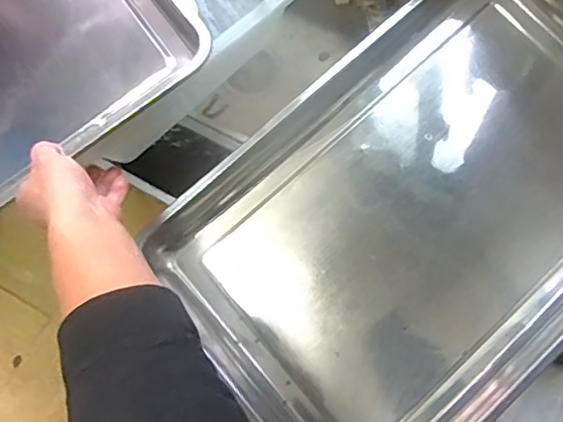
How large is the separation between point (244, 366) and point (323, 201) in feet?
0.66

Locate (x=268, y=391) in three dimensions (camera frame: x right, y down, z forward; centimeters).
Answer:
(-1.1, 18.9, 61.6)

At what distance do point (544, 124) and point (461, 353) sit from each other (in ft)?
0.96

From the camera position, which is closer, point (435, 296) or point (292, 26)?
point (435, 296)

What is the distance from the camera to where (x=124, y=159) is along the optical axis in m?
0.83

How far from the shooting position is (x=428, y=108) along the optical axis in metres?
0.67

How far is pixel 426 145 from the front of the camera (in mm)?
667

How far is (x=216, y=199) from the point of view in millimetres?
675

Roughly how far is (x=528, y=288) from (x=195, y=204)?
39.7 centimetres

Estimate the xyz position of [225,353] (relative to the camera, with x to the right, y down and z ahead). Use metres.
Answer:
(-0.057, 0.149, 0.621)

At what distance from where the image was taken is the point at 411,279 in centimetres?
63.6

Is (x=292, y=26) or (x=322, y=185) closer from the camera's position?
(x=322, y=185)

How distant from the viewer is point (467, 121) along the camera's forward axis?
0.67 metres

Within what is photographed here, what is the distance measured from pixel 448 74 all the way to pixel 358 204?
0.20m

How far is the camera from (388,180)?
2.166 feet

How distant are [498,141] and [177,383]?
47.5 cm

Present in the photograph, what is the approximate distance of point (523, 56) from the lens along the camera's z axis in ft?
2.14

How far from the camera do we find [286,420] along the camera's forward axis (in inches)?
23.70

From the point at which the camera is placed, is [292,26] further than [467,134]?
Yes

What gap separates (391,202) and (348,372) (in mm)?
197

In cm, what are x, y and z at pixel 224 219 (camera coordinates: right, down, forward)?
(-6.4, 0.9, 67.5)
